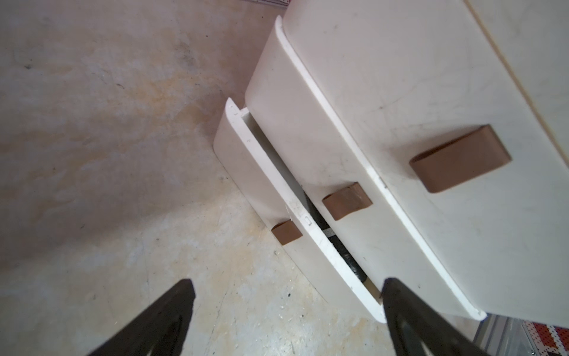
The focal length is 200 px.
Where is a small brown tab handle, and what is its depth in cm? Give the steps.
Pixel: (348, 200)
Edges: (328, 209), (365, 193)
Span in pixels = sqrt((365 - 328)^2 + (209 - 193)^2) = 40 px
Actual span ≈ 3.4 cm
Depth = focal length * actual span / span in pixels = 200 * 3.4 / 40 = 17.0 cm
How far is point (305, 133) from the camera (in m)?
0.164
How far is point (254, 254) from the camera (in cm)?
23.5
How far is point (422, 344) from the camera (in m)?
0.077
